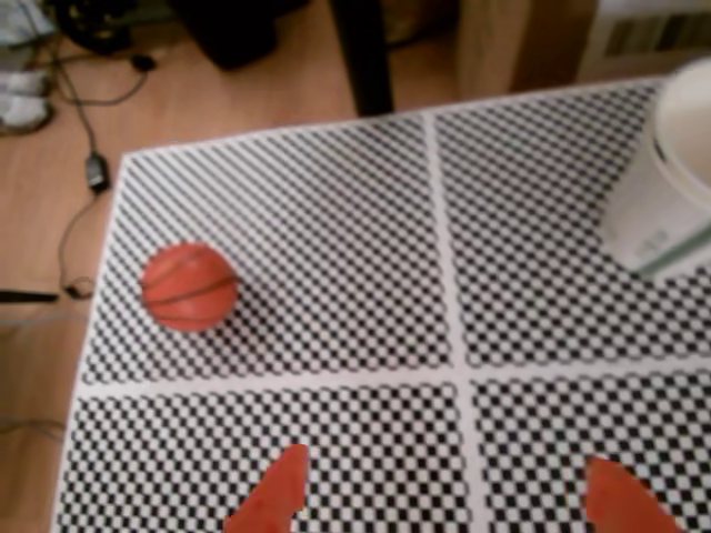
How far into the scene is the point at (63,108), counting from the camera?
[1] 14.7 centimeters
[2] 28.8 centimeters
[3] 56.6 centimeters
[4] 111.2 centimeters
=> 4
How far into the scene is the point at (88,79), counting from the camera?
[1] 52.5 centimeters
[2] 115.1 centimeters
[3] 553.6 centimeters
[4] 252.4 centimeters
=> 2
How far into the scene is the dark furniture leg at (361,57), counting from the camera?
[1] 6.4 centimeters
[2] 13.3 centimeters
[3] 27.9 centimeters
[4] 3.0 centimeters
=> 3
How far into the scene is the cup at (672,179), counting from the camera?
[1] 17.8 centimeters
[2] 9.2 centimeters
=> 1
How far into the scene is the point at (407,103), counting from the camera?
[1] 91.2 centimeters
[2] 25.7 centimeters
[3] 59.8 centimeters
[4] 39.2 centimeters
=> 1
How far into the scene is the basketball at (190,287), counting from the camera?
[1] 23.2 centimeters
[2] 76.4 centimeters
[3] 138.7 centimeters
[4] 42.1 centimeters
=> 1
